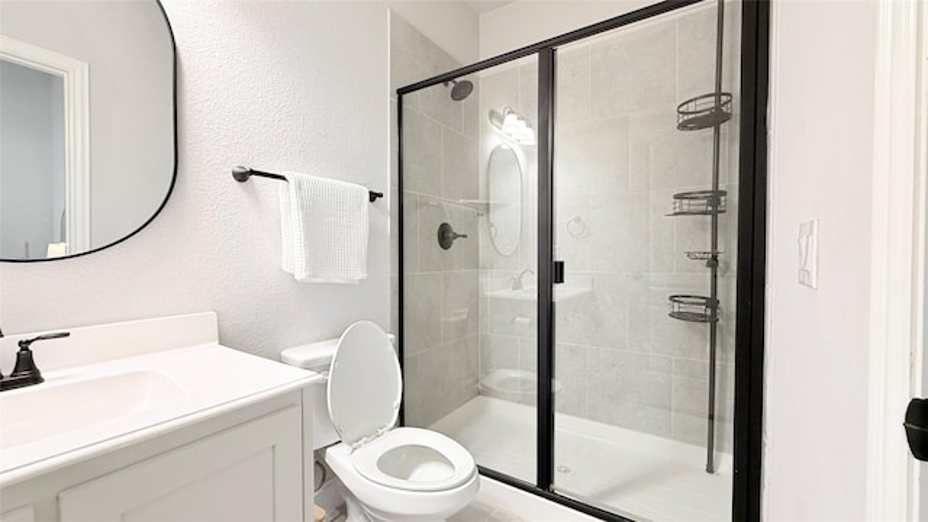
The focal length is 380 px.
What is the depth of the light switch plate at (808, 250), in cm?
68.7
